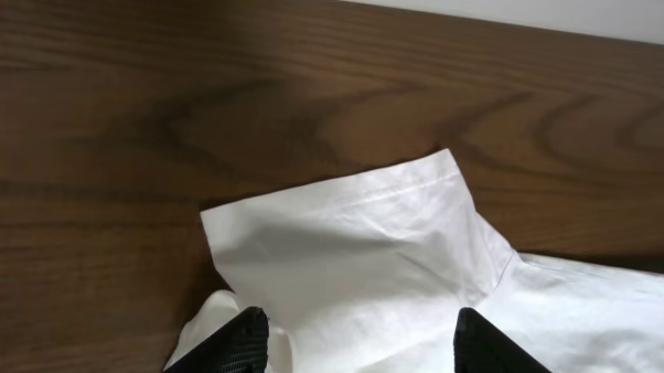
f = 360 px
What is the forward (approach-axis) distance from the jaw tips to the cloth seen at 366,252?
Roughly 5.0 in ahead of the tips.
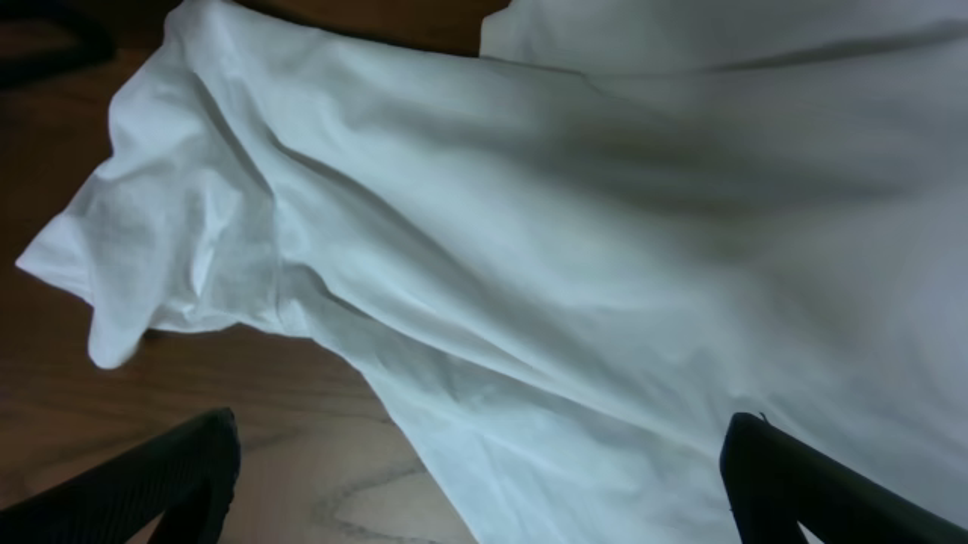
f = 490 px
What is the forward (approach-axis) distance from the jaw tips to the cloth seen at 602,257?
Roughly 6.6 in ahead of the tips.
